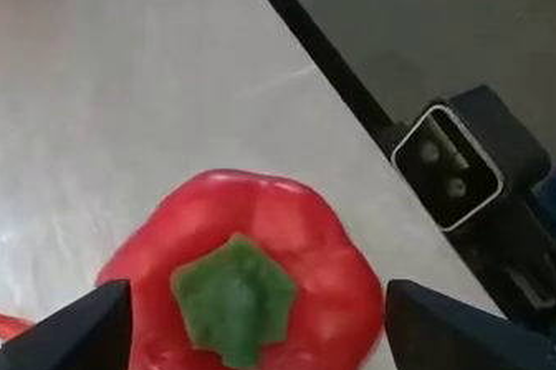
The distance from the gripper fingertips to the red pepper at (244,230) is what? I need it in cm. 3.1cm
